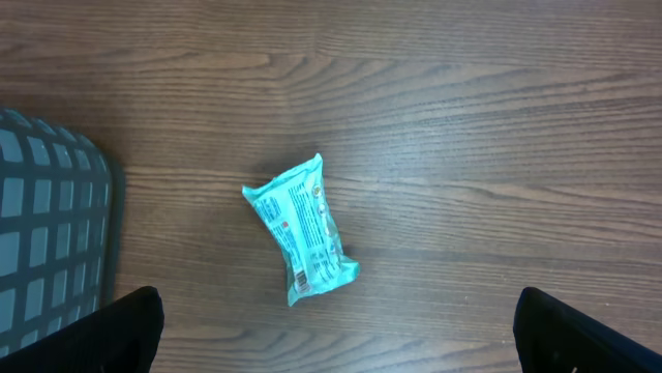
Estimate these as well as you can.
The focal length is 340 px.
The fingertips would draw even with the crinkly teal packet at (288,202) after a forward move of 20.7 cm.
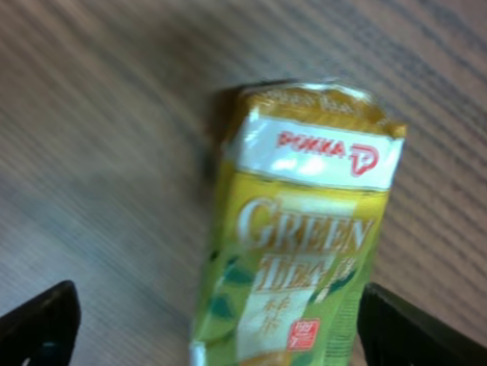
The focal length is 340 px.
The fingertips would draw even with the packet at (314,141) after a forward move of 2.4 cm.
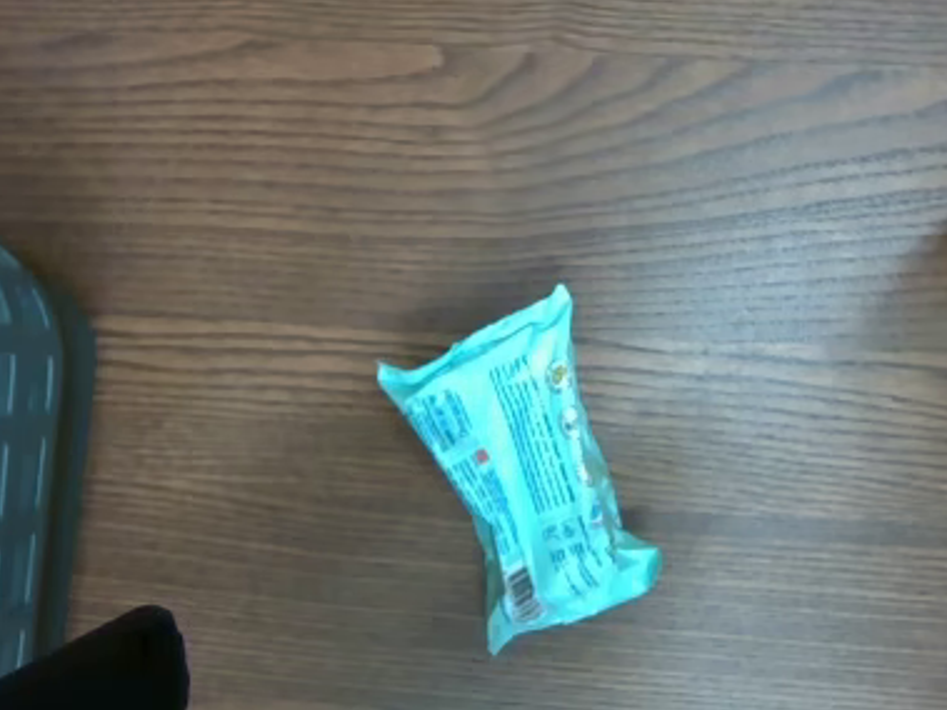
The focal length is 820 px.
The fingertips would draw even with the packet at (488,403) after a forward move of 20.6 cm.
